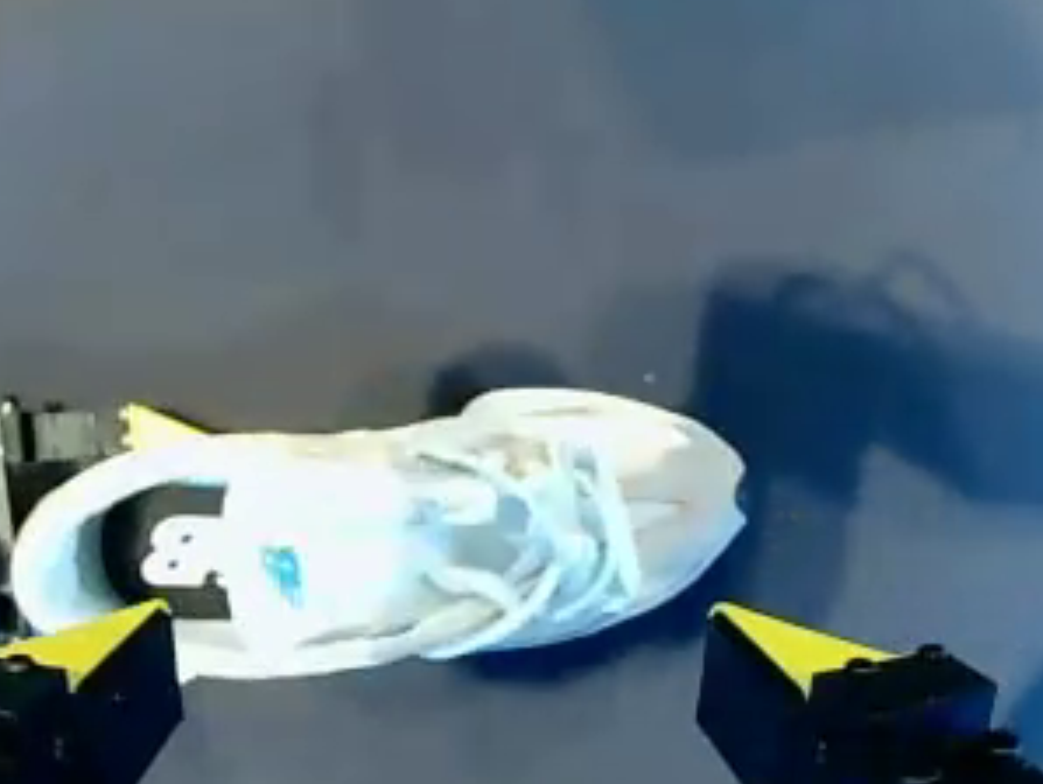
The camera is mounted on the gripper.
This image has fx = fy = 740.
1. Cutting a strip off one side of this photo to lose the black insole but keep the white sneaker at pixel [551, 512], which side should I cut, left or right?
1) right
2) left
2
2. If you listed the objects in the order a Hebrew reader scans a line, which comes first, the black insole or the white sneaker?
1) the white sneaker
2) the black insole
1
